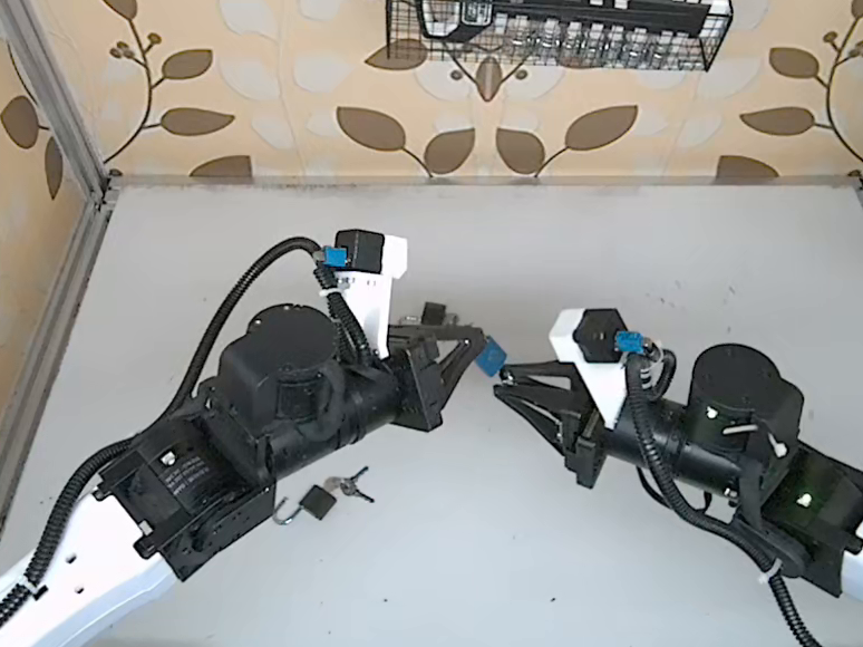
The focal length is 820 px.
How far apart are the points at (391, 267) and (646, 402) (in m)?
0.221
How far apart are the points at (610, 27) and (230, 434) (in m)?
0.607
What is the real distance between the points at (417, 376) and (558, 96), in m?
0.686
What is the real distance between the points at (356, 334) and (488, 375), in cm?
15.6
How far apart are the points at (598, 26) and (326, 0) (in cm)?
35.2
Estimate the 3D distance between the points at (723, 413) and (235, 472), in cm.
31.6
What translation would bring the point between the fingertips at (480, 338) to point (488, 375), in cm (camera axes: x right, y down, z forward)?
0.8, 3.1, 0.7
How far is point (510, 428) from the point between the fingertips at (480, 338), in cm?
8.4
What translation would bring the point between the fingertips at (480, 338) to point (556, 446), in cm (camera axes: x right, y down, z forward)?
6.2, 8.7, 0.1
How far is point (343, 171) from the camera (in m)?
1.258
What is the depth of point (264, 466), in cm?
50.9
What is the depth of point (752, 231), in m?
1.219
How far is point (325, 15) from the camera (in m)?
1.046
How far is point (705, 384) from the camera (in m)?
0.551
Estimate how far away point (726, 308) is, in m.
1.090
